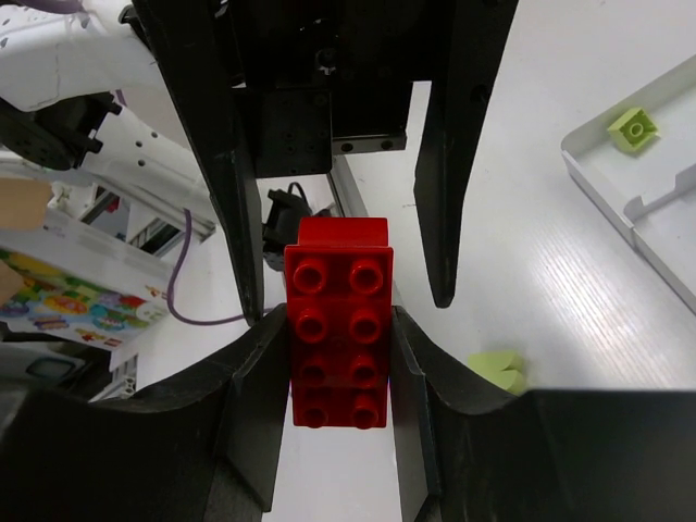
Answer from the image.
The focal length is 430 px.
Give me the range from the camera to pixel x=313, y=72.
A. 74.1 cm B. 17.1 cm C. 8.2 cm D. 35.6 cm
B.
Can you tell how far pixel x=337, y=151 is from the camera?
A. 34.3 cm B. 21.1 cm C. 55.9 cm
B.
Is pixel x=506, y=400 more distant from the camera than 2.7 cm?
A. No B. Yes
B.
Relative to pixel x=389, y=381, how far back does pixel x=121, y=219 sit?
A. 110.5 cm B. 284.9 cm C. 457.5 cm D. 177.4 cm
A.
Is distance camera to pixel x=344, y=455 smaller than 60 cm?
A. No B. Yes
B.
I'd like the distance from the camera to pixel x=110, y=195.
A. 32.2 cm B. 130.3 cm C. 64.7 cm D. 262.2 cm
B.
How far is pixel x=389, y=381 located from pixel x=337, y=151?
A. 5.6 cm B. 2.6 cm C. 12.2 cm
C.
